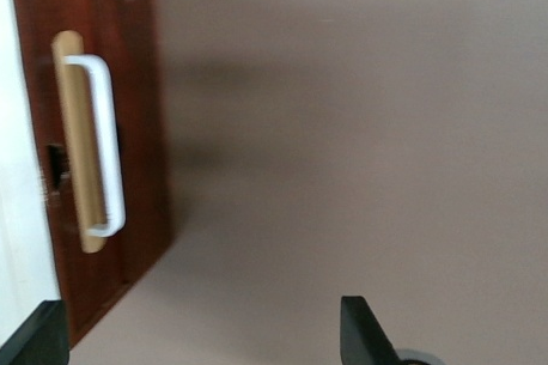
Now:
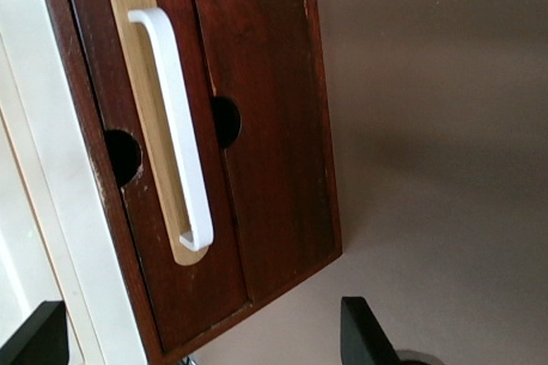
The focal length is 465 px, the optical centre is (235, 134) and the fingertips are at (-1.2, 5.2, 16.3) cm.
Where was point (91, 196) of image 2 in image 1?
[36, 198]
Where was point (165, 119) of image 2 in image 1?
[93, 136]
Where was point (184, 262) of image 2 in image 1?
[91, 250]
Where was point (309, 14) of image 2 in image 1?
[155, 65]
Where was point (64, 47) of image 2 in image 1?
[27, 80]
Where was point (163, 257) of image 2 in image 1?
[76, 248]
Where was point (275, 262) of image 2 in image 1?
[141, 249]
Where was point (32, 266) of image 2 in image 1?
out of view
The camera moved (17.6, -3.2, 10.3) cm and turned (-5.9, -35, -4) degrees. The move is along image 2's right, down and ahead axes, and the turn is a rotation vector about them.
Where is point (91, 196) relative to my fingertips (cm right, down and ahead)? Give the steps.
Match in image 1: (36, 198)
Lens distortion: small
Without the rotation = (36, 198) rotated by (5.9, 35, 4) degrees = (331, 143)
Disparity in x = 331 - 91 = 240 px
Pixels from centre = 331 - 235 = 96 px
Depth = (focal length · move right - pixels from centre · move ahead) / disparity = (465 · 17.6 - 96 · 10.3) / 240 = (8184 - 988.8) / 240 = 7195.2 / 240 = 30.0 cm
Right of the camera = (x - centre x) · depth / focal length = (91 - 235) · 30.0 / 465 = -9.3 cm
Down from the camera = (y - centre y) · depth / focal length = (196 - 134) · 30.0 / 465 = 4.0 cm
From the fingertips = (right, down, depth) - fingertips = (-9.3, 4.0, 30.0) - (-1.2, 5.2, 16.3) = (-8.1, -1.2, 13.7) cm
Between the fingers? no
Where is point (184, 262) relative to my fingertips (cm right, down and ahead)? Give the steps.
Match in image 1: (91, 250)
Lens distortion: small
Without the rotation = (91, 250) rotated by (5.9, 35, 4) degrees = (378, 199)
Disparity in x = 378 - 184 = 194 px
Pixels from centre = 378 - 235 = 143 px
Depth = (focal length · move right - pixels from centre · move ahead) / disparity = (465 · 17.6 - 143 · 10.3) / 194 = (8184 - 1472.9) / 194 = 6711.1 / 194 = 34.6 cm
Right of the camera = (x - centre x) · depth / focal length = (184 - 235) · 34.6 / 465 = -3.8 cm
Down from the camera = (y - centre y) · depth / focal length = (262 - 134) · 34.6 / 465 = 9.5 cm
From the fingertips = (right, down, depth) - fingertips = (-3.8, 9.5, 34.6) - (-1.2, 5.2, 16.3) = (-2.6, 4.3, 18.3) cm
Between the fingers? no
